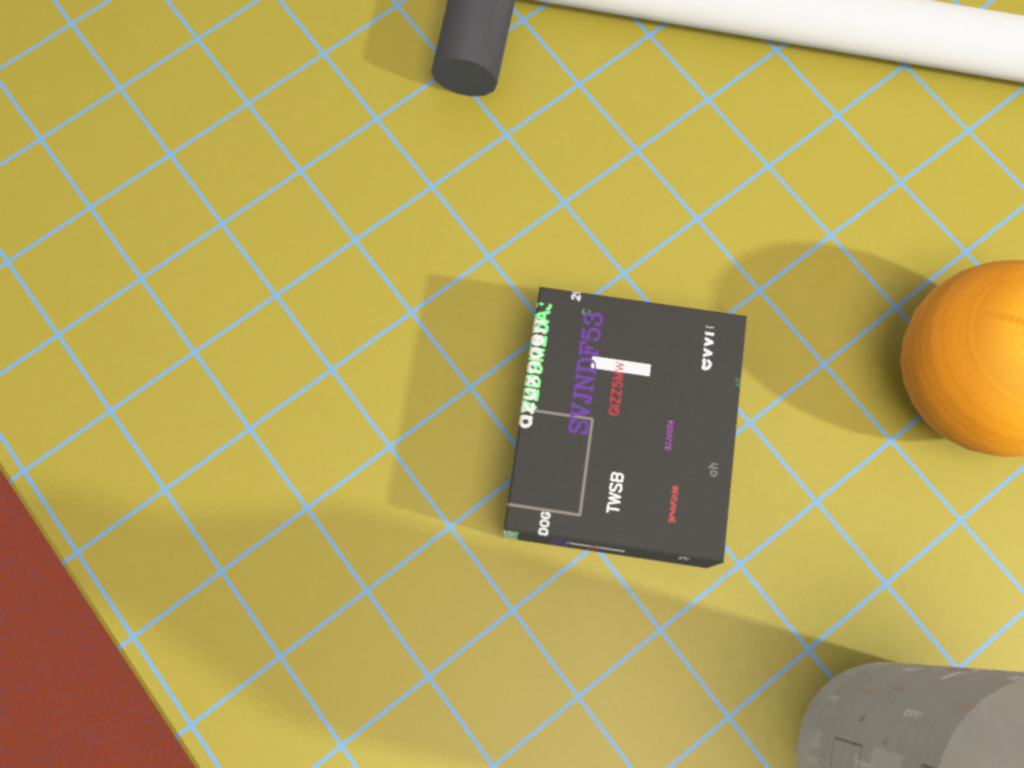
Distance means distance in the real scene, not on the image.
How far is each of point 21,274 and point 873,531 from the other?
1.113ft

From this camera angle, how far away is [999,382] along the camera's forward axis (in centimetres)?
32.1

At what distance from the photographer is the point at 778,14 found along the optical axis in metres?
0.394

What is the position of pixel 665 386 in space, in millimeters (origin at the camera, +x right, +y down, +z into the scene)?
(54, 1, 347)

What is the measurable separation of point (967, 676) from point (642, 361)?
5.57 inches

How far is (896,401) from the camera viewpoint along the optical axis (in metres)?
0.378

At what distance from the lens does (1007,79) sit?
0.402 m

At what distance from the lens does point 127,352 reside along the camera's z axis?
1.249ft

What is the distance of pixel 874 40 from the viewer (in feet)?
1.295

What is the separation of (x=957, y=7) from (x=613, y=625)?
10.86 inches

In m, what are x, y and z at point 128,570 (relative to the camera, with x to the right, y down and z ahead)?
(-0.139, 0.068, 0.361)

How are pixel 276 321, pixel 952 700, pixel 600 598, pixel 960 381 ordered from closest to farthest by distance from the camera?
1. pixel 952 700
2. pixel 960 381
3. pixel 600 598
4. pixel 276 321

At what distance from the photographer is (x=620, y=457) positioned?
1.119 ft

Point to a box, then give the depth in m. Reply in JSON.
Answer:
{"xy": [627, 428], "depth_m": 0.343}

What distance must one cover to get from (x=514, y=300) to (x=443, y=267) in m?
0.031

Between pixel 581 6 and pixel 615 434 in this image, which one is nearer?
pixel 615 434

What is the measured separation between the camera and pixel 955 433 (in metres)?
0.342

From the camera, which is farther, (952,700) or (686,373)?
(686,373)
